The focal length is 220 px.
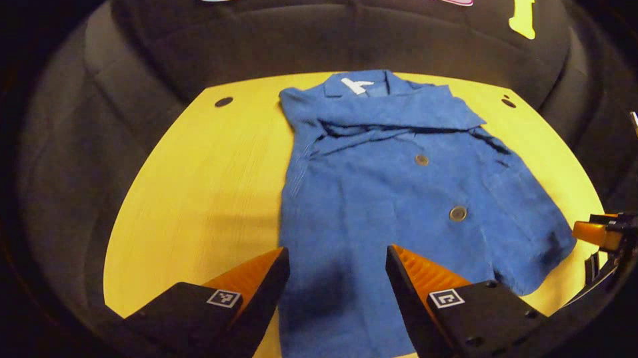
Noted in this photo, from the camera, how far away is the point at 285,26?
0.414m

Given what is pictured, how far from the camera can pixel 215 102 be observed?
515 millimetres

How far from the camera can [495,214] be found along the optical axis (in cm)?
21.8

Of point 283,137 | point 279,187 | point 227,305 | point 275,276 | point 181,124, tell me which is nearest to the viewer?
point 227,305

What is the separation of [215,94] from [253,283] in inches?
25.55

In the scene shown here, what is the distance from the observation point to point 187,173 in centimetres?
33.7

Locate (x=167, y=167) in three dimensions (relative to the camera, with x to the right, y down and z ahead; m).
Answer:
(-0.314, -0.026, 0.357)

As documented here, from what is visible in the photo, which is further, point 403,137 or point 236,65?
point 236,65

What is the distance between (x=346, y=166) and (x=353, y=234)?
120mm

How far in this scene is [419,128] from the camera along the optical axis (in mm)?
339

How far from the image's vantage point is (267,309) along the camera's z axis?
93mm

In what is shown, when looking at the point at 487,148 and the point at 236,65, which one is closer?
the point at 487,148

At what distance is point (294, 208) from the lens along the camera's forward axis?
0.265m

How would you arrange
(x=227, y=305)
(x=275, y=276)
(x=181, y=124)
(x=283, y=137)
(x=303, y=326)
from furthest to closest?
1. (x=181, y=124)
2. (x=283, y=137)
3. (x=303, y=326)
4. (x=275, y=276)
5. (x=227, y=305)

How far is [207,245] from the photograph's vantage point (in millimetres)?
241

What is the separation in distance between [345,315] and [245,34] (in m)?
0.691

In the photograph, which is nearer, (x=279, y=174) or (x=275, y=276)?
(x=275, y=276)

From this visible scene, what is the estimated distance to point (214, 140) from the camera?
391 millimetres

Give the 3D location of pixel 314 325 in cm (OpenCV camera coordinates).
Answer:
(-0.8, 16.6, 16.5)

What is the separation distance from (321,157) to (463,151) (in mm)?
246

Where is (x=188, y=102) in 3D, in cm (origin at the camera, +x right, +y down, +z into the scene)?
(-49.9, -32.0, 64.4)

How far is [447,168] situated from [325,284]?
0.855 feet

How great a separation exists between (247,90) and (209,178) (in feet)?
1.145
